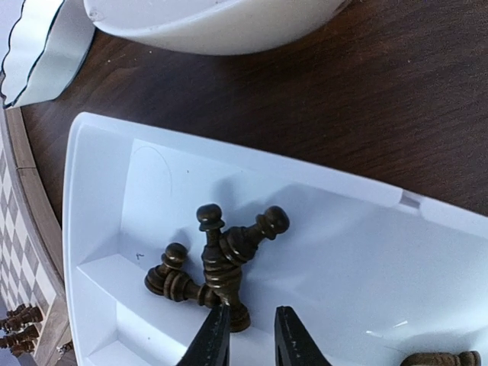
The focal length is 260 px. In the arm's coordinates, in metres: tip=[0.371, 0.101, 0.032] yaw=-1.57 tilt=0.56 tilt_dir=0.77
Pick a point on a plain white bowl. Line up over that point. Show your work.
Plain white bowl: pixel (207, 27)
Spot straight below the gripper: (268, 300)
Error right in the picture: about 0.007 m (measured parallel to the ground, though from here the point appears left of the landing spot)
Error up in the picture: about 0.091 m
Picture right, in the arm's axes = (cos(yaw), sin(yaw)) = (cos(-1.57), sin(-1.57)) = (0.001, -1.000)
Picture up, in the arm's axes = (-sin(yaw), cos(yaw)) = (1.000, 0.001)
Move = error right * picture right + error up * picture up = 0.007 * (0.001, -1.000) + 0.091 * (1.000, 0.001) = (0.091, -0.007) m
Goal = tip + move = (0.371, 0.101) + (0.091, -0.007) = (0.462, 0.094) m
Length of the move = sqrt(0.091^2 + (-0.007)^2) = 0.091 m
Lined up already (within 0.02 m)? 0.091 >= 0.02, so no
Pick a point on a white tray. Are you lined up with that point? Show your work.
White tray: pixel (378, 266)
Spot straight below the gripper: (268, 300)
Error right in the picture: about 0.047 m
Error up in the picture: about 0.019 m
Picture right, in the arm's axes = (cos(yaw), sin(yaw)) = (cos(-1.57), sin(-1.57)) = (0.001, -1.000)
Picture up, in the arm's axes = (-sin(yaw), cos(yaw)) = (1.000, 0.001)
Move = error right * picture right + error up * picture up = 0.047 * (0.001, -1.000) + 0.019 * (1.000, 0.001) = (0.019, -0.047) m
Goal = tip + move = (0.371, 0.101) + (0.019, -0.047) = (0.390, 0.054) m
Length of the move = sqrt(0.019^2 + (-0.047)^2) = 0.051 m
Lined up (within 0.02 m)? 0.051 >= 0.02, so no
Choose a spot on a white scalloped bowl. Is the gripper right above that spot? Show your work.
White scalloped bowl: pixel (51, 36)
Spot straight below the gripper: (268, 300)
Error right in the picture: about -0.127 m
Error up in the picture: about 0.151 m
Picture right, in the arm's axes = (cos(yaw), sin(yaw)) = (cos(-1.57), sin(-1.57)) = (0.001, -1.000)
Picture up, in the arm's axes = (-sin(yaw), cos(yaw)) = (1.000, 0.001)
Move = error right * picture right + error up * picture up = -0.127 * (0.001, -1.000) + 0.151 * (1.000, 0.001) = (0.151, 0.127) m
Goal = tip + move = (0.371, 0.101) + (0.151, 0.127) = (0.522, 0.228) m
Length of the move = sqrt(0.151^2 + 0.127^2) = 0.197 m
Lined up (within 0.02 m)? 0.197 >= 0.02, so no
